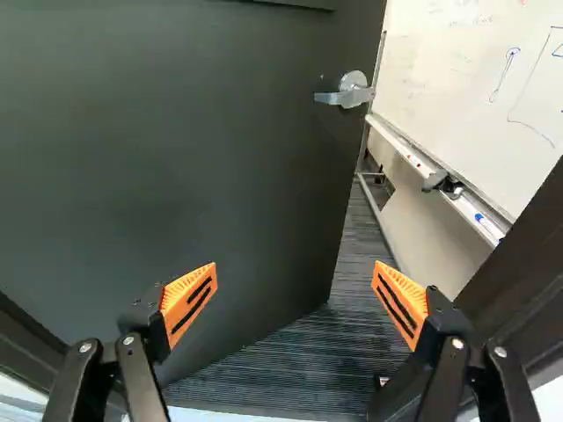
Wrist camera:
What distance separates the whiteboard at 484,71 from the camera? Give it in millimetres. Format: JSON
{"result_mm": 676}
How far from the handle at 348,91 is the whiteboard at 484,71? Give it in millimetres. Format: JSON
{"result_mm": 594}
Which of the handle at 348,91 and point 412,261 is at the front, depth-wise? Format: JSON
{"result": "handle at 348,91"}
